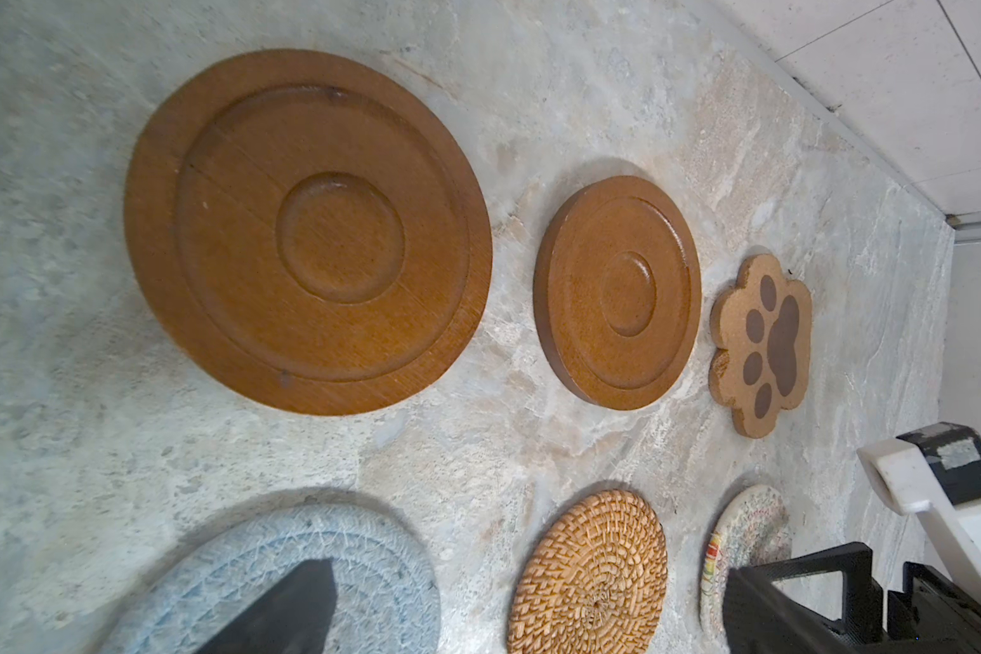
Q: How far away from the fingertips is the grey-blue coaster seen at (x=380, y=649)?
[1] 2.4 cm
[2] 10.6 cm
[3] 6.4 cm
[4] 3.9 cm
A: 2
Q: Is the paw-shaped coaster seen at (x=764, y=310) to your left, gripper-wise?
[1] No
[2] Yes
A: 1
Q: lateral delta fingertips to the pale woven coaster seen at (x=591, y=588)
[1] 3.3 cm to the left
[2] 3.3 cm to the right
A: 2
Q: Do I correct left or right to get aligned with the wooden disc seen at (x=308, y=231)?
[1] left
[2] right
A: 1
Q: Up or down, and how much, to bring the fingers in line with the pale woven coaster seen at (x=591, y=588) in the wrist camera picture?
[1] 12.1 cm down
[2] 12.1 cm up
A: 1
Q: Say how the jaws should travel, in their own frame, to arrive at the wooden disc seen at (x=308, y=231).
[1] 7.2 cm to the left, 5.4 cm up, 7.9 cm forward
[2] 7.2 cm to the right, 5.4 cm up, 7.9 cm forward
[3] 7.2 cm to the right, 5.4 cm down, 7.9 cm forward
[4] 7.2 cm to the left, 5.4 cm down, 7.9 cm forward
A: 1
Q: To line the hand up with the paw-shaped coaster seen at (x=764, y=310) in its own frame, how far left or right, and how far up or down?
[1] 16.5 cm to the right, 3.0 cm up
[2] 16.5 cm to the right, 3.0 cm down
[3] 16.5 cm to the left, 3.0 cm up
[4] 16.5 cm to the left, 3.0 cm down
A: 2
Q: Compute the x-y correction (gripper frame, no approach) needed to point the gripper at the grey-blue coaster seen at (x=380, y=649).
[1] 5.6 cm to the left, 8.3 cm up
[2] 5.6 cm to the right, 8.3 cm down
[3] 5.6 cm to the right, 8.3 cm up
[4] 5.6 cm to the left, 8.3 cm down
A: 4
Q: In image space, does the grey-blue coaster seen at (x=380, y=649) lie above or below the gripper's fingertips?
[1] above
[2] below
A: 2
